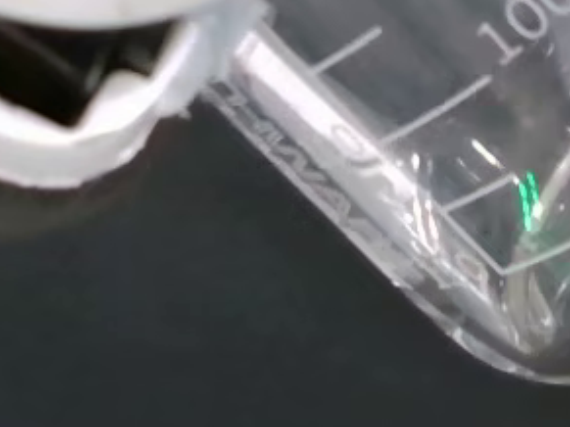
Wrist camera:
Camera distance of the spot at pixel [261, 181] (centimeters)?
Around 26.2 centimeters.
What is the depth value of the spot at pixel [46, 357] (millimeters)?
Around 236 millimeters.
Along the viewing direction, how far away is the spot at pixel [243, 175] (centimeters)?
Around 26.1 centimeters.
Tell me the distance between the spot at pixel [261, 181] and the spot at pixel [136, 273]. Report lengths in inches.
Around 1.4 inches.
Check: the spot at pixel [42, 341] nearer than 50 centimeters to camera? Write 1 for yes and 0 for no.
1
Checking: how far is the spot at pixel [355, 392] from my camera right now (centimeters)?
Around 25.4 centimeters.
